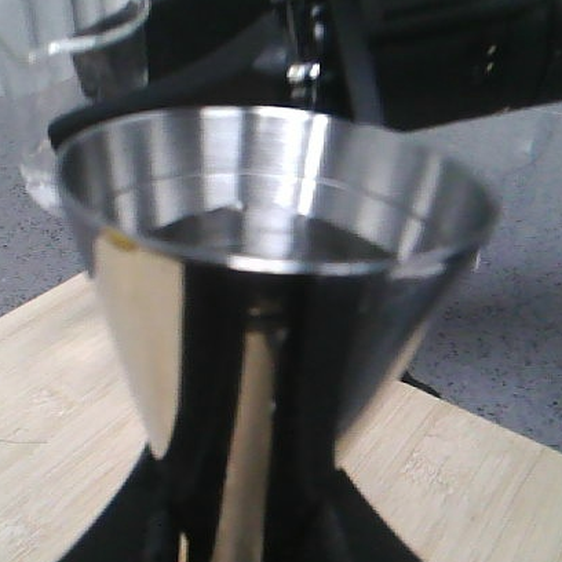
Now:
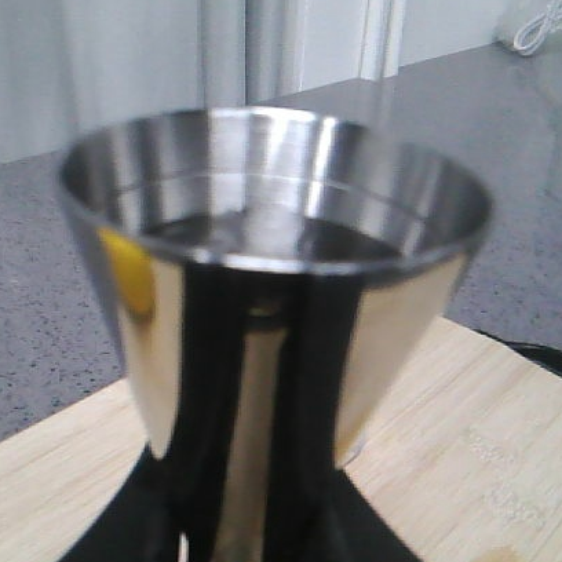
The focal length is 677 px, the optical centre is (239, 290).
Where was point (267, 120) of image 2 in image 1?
moved
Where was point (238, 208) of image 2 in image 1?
moved
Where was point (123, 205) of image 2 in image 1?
moved
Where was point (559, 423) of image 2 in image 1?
hidden
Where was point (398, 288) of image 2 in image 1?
moved
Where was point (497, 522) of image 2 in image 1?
hidden
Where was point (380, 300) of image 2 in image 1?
moved
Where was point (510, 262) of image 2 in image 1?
hidden
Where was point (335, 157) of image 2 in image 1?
moved
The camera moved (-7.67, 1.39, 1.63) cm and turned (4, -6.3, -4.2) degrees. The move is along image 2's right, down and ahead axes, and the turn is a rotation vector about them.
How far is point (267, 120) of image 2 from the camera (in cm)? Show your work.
In image 1: it moved, so can't triangulate
Estimated depth ≈ 10.4 cm
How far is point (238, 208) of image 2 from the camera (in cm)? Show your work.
In image 1: it moved, so can't triangulate
Estimated depth ≈ 10.5 cm
